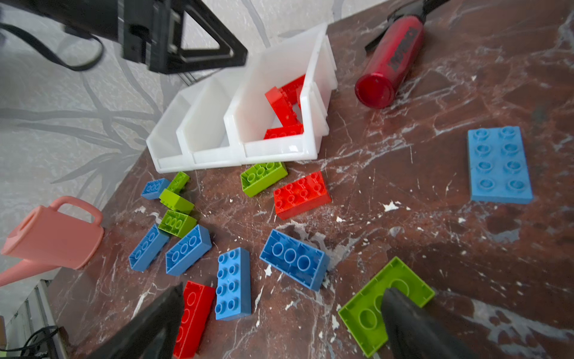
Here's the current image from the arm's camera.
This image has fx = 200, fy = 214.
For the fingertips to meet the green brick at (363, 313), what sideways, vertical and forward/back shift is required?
6.7 centimetres to the right, 6.9 centimetres down and 3.5 centimetres forward from the fingertips.

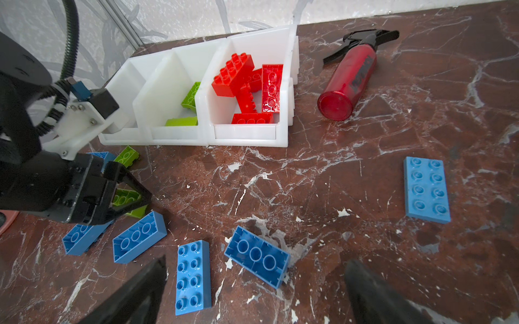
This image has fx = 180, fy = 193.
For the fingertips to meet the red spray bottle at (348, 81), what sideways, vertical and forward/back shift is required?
12.8 centimetres to the right, 7.0 centimetres up and 19.5 centimetres forward from the fingertips.

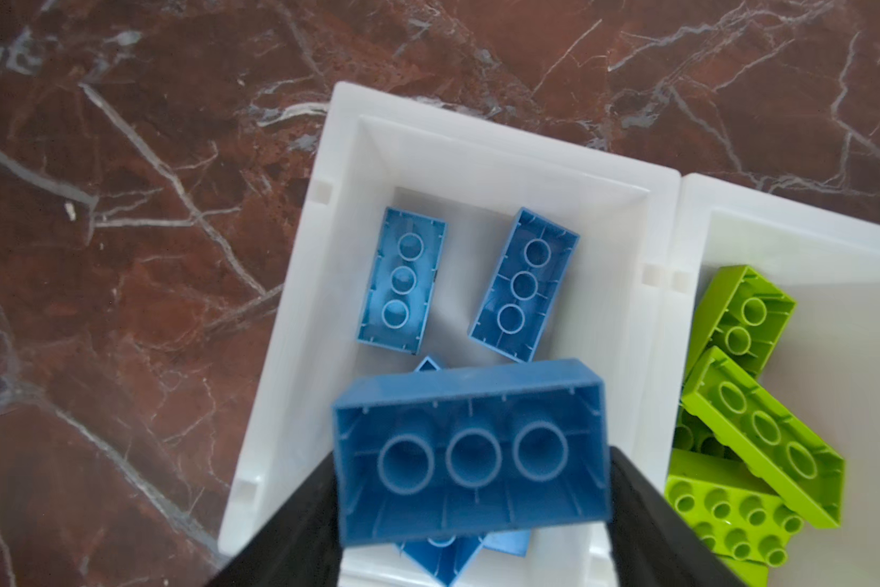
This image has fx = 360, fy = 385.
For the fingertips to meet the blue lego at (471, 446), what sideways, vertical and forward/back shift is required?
0.0 centimetres to the right, 0.9 centimetres up and 0.1 centimetres forward from the fingertips.

